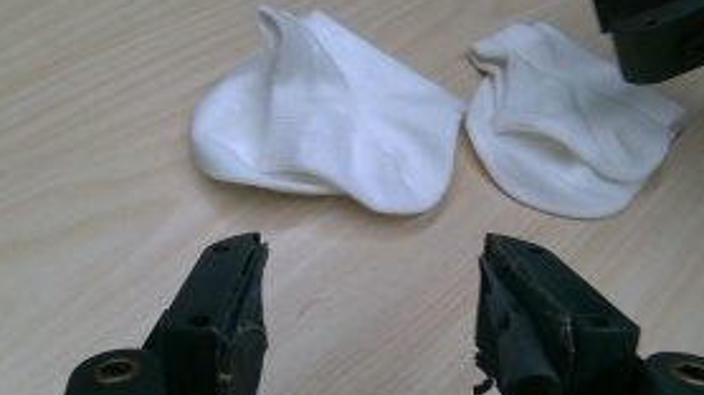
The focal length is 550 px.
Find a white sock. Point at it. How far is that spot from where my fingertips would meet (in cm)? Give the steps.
Where the fingertips would meet: pixel (373, 287), depth ≈ 11.4 cm
White sock: pixel (571, 130), depth ≈ 21.8 cm
Forward = object depth − fingertip depth = 21.8 − 11.4 = 10.4 cm
Right of the fingertips ≈ 8.8 cm
Down from the fingertips ≈ -5.6 cm
Distance = √(forward² + right² + down²) = √(10.4² + 8.8² + (-5.6)²) = 14.7 cm
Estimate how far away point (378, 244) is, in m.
0.19
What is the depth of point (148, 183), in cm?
18.8
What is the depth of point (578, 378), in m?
0.07
